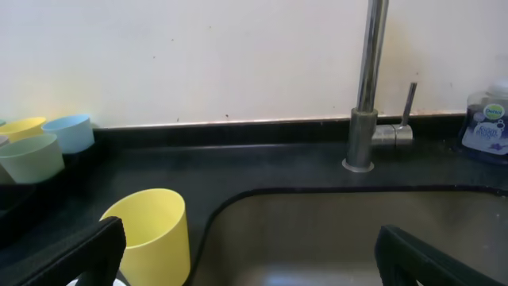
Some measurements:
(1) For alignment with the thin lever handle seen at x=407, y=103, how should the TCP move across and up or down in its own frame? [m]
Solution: 0.211 right, 0.046 down
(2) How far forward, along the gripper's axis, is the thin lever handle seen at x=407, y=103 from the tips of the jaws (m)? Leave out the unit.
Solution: 0.277
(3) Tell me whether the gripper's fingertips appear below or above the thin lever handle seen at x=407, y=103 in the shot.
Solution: below
